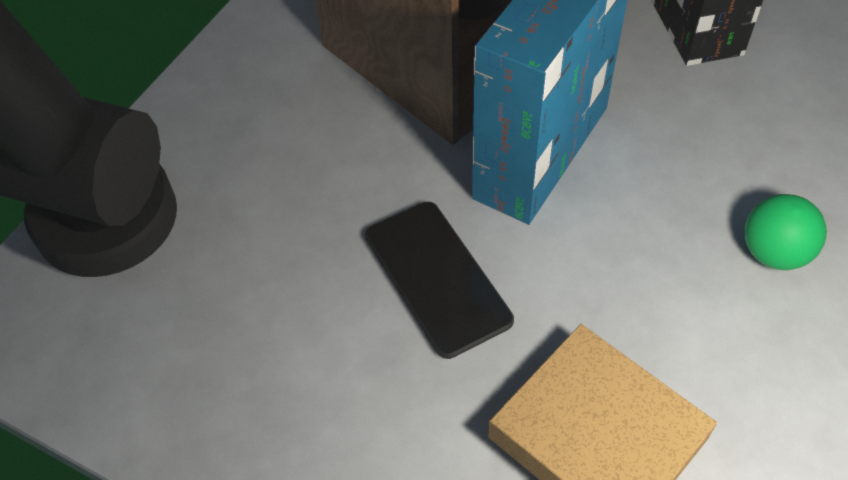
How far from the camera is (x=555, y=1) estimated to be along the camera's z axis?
2.436 feet

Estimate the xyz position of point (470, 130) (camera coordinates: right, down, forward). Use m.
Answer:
(0.047, -0.110, 0.927)

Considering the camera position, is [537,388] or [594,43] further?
[594,43]

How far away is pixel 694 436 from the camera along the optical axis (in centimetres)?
70.2

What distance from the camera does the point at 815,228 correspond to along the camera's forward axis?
77.6 centimetres

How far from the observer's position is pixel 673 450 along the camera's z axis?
696 millimetres

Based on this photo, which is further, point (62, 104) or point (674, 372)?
point (674, 372)

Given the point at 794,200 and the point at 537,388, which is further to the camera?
the point at 794,200

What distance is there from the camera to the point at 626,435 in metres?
0.704

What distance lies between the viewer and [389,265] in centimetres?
83.0

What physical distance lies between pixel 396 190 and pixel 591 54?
0.737ft

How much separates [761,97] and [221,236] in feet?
1.827

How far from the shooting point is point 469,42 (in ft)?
3.247

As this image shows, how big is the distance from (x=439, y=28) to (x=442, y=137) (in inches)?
5.65

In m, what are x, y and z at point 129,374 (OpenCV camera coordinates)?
(-0.250, 0.114, 0.785)

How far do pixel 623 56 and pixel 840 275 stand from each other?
0.320m

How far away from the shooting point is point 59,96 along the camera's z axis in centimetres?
70.1
